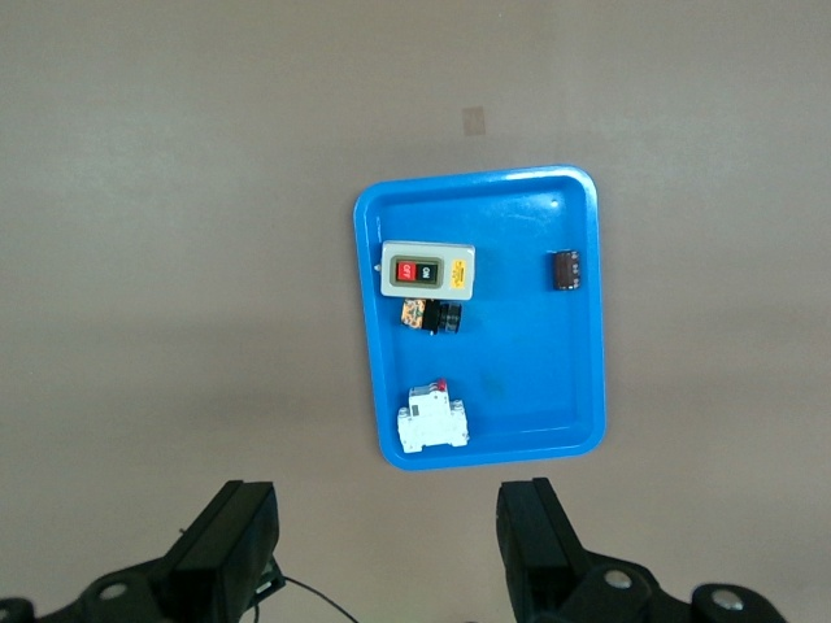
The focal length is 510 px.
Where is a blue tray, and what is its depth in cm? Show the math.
Position in the image: (523, 357)
Opposite edges: (472, 174), (498, 461)
Span in the image = √((498 - 472)² + (461 - 174)²) = 288 px
Real span ≈ 32.6 cm
Depth = focal length · real span / span in the image = 510 · 32.6 / 288 = 57.7 cm
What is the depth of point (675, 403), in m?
0.607
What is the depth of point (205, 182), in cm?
56.3
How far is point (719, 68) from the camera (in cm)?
54.1
